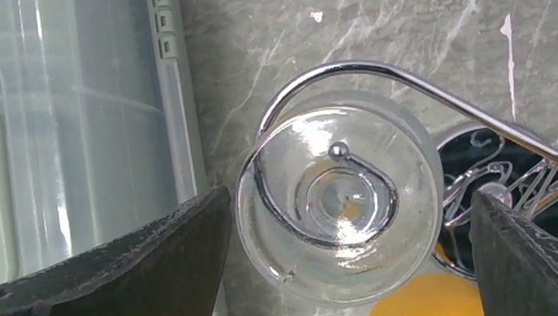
Which is further into the scene, point (241, 304) or point (417, 228)? Use a full sentence. -> For point (241, 304) versus point (417, 228), the deeper object is point (241, 304).
In this picture, how far from the camera is point (268, 284)? Use a full sentence. -> In this image, the depth of point (268, 284) is roughly 19.3 inches.
Give an estimate of the distance between point (532, 38) and point (515, 86). Use a full sentence. -> Point (532, 38) and point (515, 86) sit about 1.9 inches from each other.
Identify whichever of point (282, 310) and point (135, 65) lies farther from the camera. Use a full sentence. -> Ranking point (282, 310) and point (135, 65) by depth, the farther comes out as point (282, 310).
How far is point (515, 86) from me, looking through this camera? Use a full sentence. -> In this image, the depth of point (515, 86) is roughly 18.0 inches.
